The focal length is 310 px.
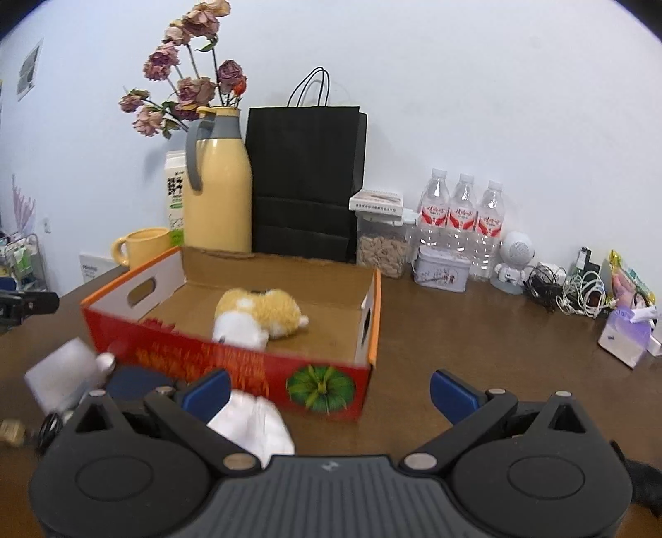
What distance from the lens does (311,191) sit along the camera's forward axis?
58.8cm

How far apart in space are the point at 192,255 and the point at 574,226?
0.822m

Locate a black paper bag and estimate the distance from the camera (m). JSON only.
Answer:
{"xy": [306, 182], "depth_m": 0.584}

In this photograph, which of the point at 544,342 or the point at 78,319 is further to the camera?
the point at 544,342

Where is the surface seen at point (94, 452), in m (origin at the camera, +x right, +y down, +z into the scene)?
(-0.052, 0.034, 0.046)

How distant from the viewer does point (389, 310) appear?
47.7 cm

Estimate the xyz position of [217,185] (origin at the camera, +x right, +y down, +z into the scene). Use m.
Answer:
(-0.201, -0.199, 0.488)

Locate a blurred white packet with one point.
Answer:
(60, 372)

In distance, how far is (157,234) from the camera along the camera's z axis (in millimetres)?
547

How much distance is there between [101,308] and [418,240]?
58.6 centimetres

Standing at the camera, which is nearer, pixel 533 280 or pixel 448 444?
pixel 448 444

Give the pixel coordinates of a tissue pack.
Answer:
(627,335)

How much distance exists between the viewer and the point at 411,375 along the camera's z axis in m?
0.334

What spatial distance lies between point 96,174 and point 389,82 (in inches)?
42.00

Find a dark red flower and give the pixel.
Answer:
(160, 324)

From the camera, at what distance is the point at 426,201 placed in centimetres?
60.7

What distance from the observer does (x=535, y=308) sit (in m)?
0.530

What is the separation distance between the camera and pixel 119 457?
4.7 centimetres

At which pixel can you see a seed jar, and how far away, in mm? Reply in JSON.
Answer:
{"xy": [380, 243], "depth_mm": 576}

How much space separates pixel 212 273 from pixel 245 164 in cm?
21.5

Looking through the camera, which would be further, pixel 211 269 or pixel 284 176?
pixel 284 176

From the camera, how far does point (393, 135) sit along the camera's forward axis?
599 millimetres
